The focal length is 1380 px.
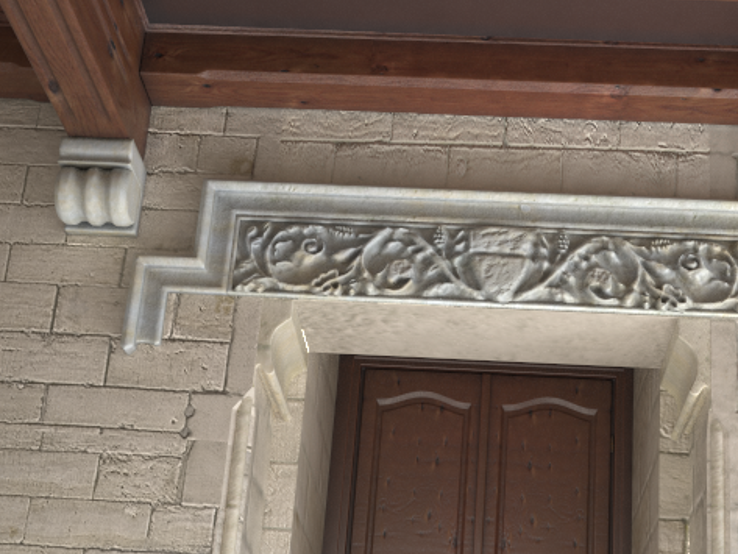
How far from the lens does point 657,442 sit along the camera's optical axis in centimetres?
417

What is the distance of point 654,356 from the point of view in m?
4.15

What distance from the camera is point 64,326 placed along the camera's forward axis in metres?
3.99

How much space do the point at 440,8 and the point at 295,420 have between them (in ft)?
4.25

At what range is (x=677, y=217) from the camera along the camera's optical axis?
400cm

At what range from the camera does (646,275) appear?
3.90m

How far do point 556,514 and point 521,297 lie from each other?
1.26m

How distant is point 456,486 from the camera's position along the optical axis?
16.2 ft

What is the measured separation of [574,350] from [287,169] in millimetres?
1016

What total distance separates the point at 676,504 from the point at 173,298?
5.23 ft

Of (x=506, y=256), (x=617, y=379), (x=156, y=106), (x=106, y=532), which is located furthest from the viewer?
(x=617, y=379)

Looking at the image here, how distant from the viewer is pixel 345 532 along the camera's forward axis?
4.86m

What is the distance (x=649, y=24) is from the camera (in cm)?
397

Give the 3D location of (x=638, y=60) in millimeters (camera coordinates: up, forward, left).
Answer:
(623, 4038, -781)

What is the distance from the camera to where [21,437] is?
3.86m

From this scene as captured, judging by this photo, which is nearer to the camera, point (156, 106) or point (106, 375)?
point (106, 375)

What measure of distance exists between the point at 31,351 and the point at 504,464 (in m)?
1.82

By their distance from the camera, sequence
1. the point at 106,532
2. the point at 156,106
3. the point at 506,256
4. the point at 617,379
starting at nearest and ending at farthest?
the point at 106,532 → the point at 506,256 → the point at 156,106 → the point at 617,379

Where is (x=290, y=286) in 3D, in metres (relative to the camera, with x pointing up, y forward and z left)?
(-0.03, 3.97, 0.22)

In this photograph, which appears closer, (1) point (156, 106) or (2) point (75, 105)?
(2) point (75, 105)

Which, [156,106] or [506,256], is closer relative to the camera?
[506,256]

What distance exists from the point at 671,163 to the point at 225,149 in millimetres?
1328

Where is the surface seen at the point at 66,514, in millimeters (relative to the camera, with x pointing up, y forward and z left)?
(-645, 3750, 823)
